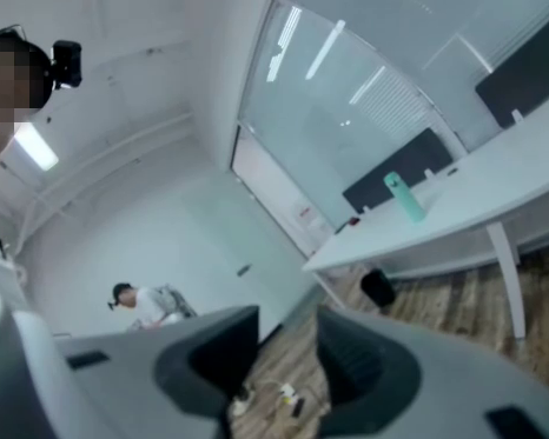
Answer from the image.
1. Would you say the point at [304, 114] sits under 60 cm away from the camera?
no
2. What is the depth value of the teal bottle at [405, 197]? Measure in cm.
59 cm
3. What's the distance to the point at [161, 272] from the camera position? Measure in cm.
207 cm
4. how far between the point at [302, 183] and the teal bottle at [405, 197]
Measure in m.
1.20 m
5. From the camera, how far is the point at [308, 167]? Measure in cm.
157 cm
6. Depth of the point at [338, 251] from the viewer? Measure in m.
1.10 m
